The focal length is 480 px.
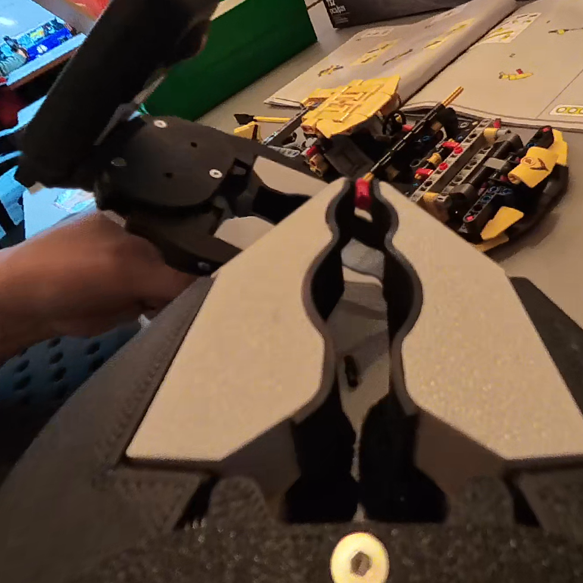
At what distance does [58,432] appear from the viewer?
0.08 metres

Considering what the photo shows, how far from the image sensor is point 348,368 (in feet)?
0.78

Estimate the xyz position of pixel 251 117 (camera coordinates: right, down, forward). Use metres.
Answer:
(-0.043, -0.221, 0.585)

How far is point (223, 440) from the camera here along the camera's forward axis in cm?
7.1

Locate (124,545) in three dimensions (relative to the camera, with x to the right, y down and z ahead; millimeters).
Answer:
(-18, 28, 63)

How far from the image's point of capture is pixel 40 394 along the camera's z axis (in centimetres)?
32.6

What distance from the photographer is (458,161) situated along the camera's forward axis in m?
0.27

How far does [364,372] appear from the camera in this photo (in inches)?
9.31

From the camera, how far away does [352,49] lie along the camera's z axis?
0.60 meters

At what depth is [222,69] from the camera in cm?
68.3

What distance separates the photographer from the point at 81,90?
0.653 ft
